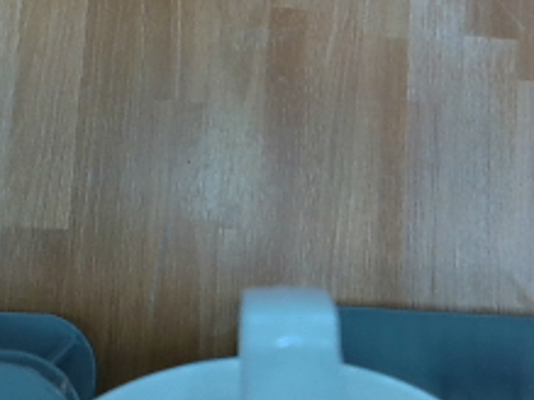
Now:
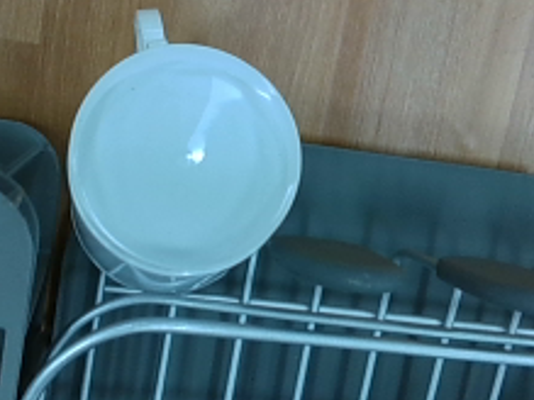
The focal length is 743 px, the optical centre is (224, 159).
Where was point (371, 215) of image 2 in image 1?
[444, 383]
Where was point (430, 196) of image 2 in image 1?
[504, 354]
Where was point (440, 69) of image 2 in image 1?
[485, 217]
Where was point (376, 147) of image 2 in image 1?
[433, 307]
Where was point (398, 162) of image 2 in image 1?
[463, 318]
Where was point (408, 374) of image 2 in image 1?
out of view
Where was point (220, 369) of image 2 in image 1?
out of view
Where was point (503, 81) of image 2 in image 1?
out of view
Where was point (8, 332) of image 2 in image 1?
out of view
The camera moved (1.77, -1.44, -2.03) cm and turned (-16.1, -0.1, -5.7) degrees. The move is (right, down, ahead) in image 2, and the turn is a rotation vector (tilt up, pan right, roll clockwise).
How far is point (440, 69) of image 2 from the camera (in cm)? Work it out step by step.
Match in image 1: (485, 217)
Lens distortion: small
Corrected for the turn = (485, 217) rotated by (16.1, 0.1, 5.7) degrees = (493, 33)
Disparity in x = 493 - 440 = 53 px
Pixels from centre = 493 - 224 = 269 px
Depth = (focal length * move right - pixels from centre * move ahead) / disparity = (743 * 1.77 - 269 * (-2.03)) / 53 = (1315.11 - (-546.07)) / 53 = 1861.18 / 53 = 35.1 cm
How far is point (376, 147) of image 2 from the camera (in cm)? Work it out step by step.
Match in image 1: (433, 307)
Lens distortion: small
Corrected for the turn = (433, 307) rotated by (16.1, 0.1, 5.7) degrees = (425, 116)
Disparity in x = 425 - 376 = 49 px
Pixels from centre = 425 - 224 = 201 px
Depth = (focal length * move right - pixels from centre * move ahead) / disparity = (743 * 1.77 - 201 * (-2.03)) / 49 = (1315.11 - (-408.03)) / 49 = 1723.14 / 49 = 35.2 cm
